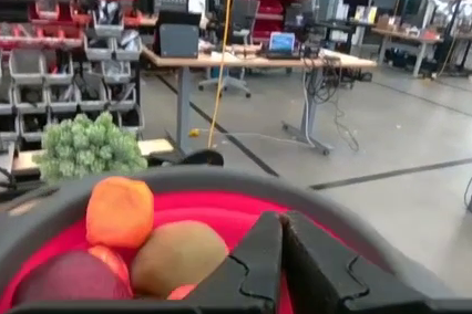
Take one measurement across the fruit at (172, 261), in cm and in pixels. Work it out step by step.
Actual size ≈ 5.0 cm
Edge pixels: (140, 293), (208, 226)
Size in pixels = √((208 − 140)² + (293 − 226)²) = 95 px
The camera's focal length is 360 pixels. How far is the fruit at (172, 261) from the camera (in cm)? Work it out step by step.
Distance from the camera = focal length × actual size / size in pixels = 360 × 5.0 / 95 = 18.9 cm
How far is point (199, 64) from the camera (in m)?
2.149
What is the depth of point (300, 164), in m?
2.841
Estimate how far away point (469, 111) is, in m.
4.864
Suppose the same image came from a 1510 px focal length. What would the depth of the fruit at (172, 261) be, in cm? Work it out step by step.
Distance from the camera = focal length × actual size / size in pixels = 1510 × 5.0 / 95 = 79.5 cm
